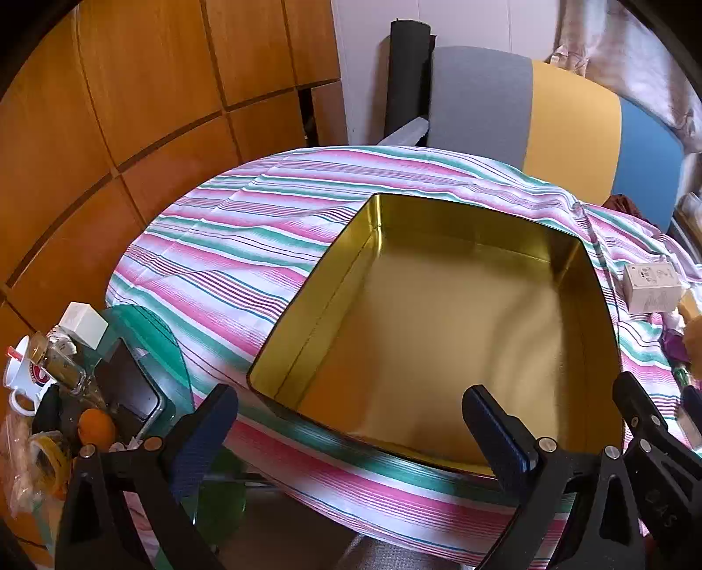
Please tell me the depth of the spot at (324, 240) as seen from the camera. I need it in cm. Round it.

The depth is 33 cm.

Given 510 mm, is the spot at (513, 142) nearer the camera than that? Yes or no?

No

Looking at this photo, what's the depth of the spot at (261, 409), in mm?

Somewhere near 203 mm.

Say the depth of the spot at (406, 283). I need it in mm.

I'd estimate 274 mm.

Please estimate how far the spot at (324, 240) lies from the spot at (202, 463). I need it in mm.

Just about 295 mm.

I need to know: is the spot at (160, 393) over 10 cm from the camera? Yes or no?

Yes

